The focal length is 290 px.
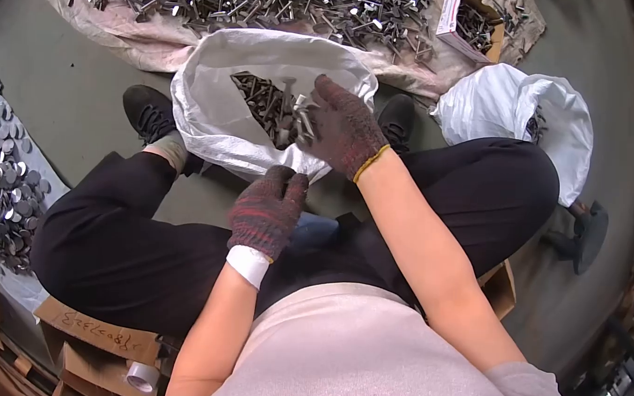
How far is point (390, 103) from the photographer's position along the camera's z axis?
23.11 inches

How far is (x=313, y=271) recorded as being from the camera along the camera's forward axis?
0.367 metres

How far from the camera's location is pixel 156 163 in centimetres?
39.5

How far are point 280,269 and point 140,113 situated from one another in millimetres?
424

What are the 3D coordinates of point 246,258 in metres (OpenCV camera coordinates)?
(-0.078, 0.068, 0.311)

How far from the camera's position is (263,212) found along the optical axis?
323 millimetres

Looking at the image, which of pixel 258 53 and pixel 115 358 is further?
pixel 115 358

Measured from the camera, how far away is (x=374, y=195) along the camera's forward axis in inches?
12.54

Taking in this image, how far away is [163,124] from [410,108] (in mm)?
508

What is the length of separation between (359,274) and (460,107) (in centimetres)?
47.0

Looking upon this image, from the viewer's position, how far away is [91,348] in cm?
55.3

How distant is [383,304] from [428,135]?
48.7 centimetres

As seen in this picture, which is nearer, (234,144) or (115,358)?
(234,144)

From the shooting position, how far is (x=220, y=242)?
36.1cm

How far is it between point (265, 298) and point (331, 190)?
0.344 metres

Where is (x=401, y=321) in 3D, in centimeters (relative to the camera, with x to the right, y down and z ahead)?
(9.4, 13.0, 27.9)

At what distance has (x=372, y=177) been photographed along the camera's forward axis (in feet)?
1.024

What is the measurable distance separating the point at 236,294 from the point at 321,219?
245 mm

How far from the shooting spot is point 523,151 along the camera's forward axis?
0.938 feet

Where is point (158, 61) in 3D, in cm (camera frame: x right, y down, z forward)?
(-31.6, -28.9, 47.8)
